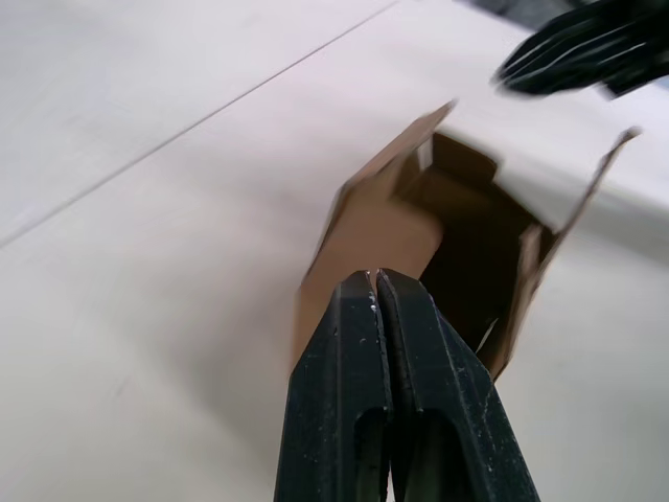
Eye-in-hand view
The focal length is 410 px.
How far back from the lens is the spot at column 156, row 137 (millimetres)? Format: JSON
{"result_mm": 248}
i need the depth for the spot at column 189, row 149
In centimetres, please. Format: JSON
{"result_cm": 25}
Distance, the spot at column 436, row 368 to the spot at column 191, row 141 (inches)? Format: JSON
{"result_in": 9}
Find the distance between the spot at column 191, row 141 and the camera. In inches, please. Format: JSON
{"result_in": 10}
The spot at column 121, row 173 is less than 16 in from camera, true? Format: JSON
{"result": true}
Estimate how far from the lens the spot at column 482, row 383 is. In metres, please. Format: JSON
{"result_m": 0.06}
